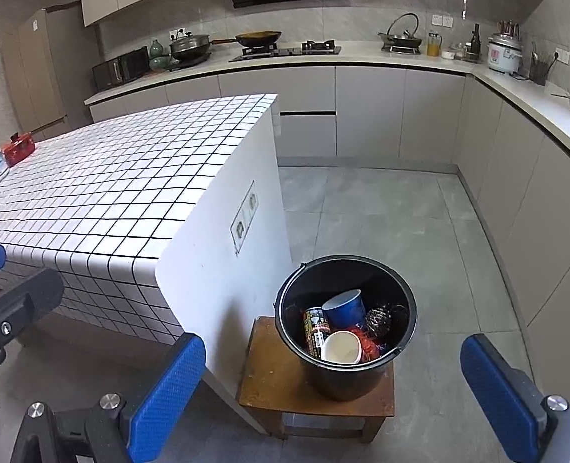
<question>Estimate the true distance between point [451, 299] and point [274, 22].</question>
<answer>223 cm</answer>
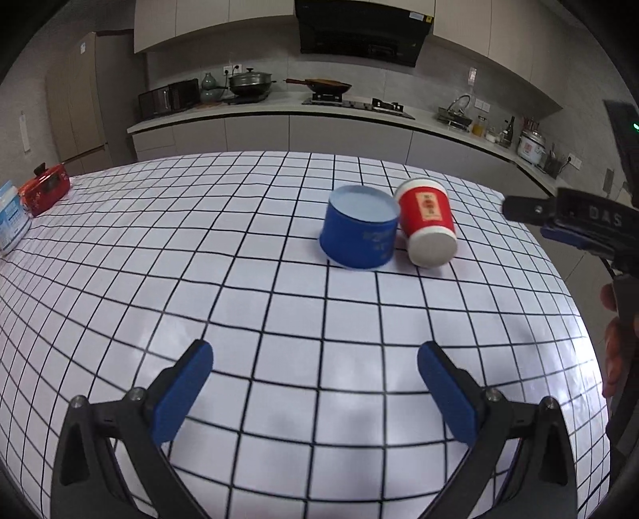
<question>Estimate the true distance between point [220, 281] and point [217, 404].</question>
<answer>11 cm</answer>
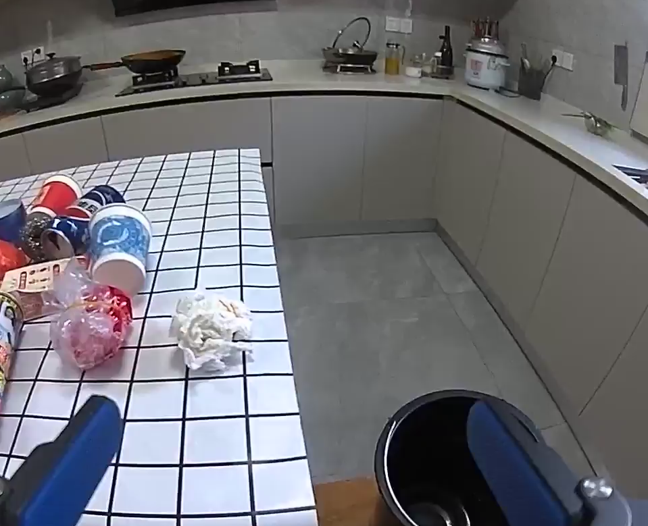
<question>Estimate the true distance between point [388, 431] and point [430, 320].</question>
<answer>122 cm</answer>
